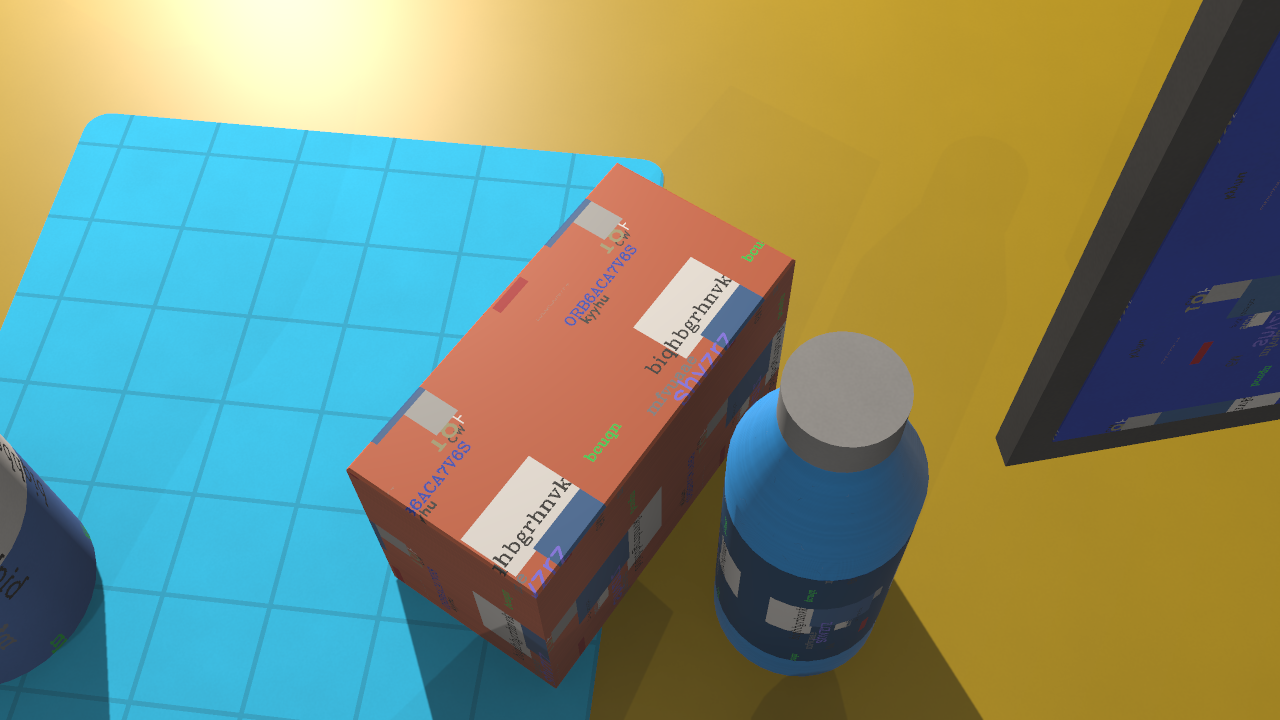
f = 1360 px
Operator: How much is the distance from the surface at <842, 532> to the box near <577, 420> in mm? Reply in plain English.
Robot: Straight-line distance, the surface at <842, 532> to the box near <577, 420>: 81 millimetres.
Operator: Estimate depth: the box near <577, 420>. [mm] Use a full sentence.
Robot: Judging by eye, the box near <577, 420> is 366 millimetres from the camera.
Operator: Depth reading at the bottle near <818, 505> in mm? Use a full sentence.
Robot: The bottle near <818, 505> is at a depth of 320 millimetres.
